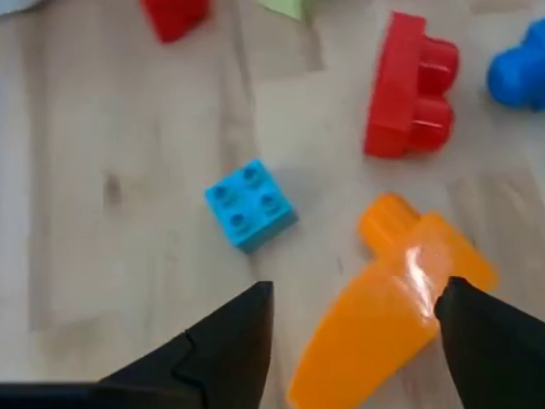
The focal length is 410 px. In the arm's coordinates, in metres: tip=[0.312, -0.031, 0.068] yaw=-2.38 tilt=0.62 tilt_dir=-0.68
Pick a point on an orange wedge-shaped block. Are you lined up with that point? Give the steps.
Orange wedge-shaped block: pixel (397, 303)
Where the gripper would land if lowered vertically: (357, 309)
Offset right in the picture ~ 0.016 m
Offset up in the picture ~ 0.003 m
Picture right, in the arm's axes = (cos(yaw), sin(yaw)) = (cos(-2.38), sin(-2.38)) = (-0.724, -0.690)
Picture up, in the arm's axes = (-sin(yaw), cos(yaw)) = (0.690, -0.724)
Move = offset right * picture right + offset up * picture up = 0.016 * (-0.724, -0.690) + 0.003 * (0.690, -0.724) = (-0.010, -0.013) m
Target = tip + move = (0.312, -0.031) + (-0.010, -0.013) = (0.302, -0.044) m
Length of the move = sqrt((-0.010)**2 + (-0.013)**2) = 0.016 m
Lined up (within 0.02 m)? 0.016 < 0.02, so yes
